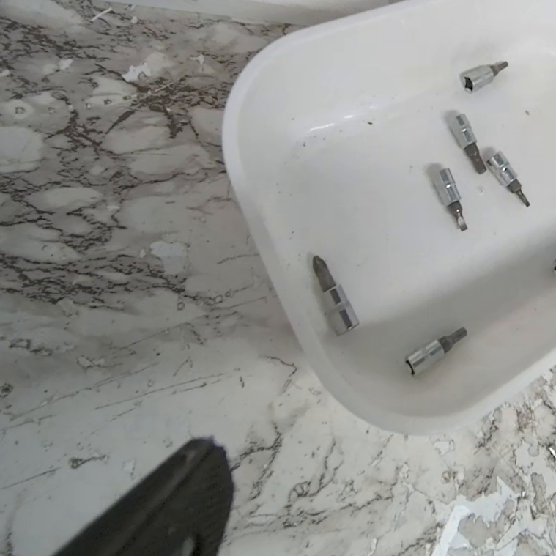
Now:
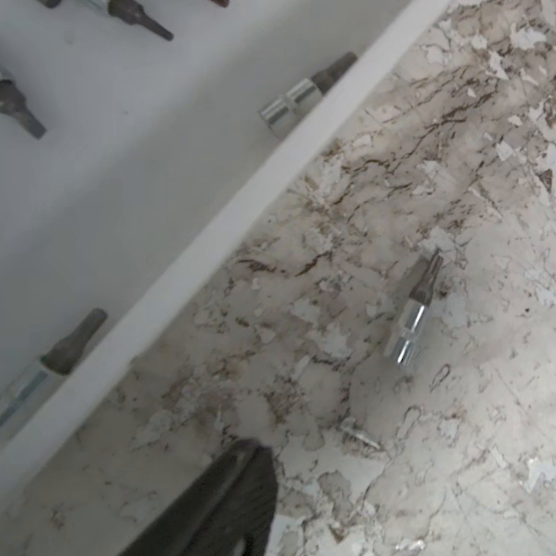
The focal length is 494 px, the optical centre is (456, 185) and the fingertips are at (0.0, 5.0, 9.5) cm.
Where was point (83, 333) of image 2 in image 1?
[456, 335]
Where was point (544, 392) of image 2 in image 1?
out of view
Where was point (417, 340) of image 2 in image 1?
out of view
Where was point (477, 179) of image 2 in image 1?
out of view
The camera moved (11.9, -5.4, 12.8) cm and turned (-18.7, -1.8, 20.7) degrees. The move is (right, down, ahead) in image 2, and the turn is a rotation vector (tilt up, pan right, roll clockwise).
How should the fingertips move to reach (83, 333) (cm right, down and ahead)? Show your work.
In image 1: (456, 335)
Lens distortion: small
Corrected for the turn = (456, 335) rotated by (18.7, 1.8, -20.7) degrees = (494, 161)
Disparity in x = 494 - 83 = 411 px
Pixels from centre = 494 - 456 = 38 px
Depth = (focal length × move right - pixels from centre × move ahead) / disparity = (494 × 11.9 - 38 × 12.8) / 411 = (5878.6 - 486.4) / 411 = 5392.2 / 411 = 13.1 cm
Right of the camera ≈ -9.9 cm
Down from the camera ≈ 3.7 cm
From the fingertips = (right, down, depth) - fingertips = (-9.9, 3.7, 13.1) - (0.0, 5.0, 9.5) = (-9.9, -1.3, 3.6) cm
Between the fingers? no
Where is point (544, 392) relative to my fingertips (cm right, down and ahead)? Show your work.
In image 1: out of view, so can't triangulate
Depth by eye ≈ 16.5 cm
Right of the camera ≈ 2.9 cm
Down from the camera ≈ 6.5 cm
From the fingertips = (right, down, depth) - fingertips = (2.9, 6.5, 16.5) - (0.0, 5.0, 9.5) = (2.9, 1.5, 7.0) cm
Between the fingers? no
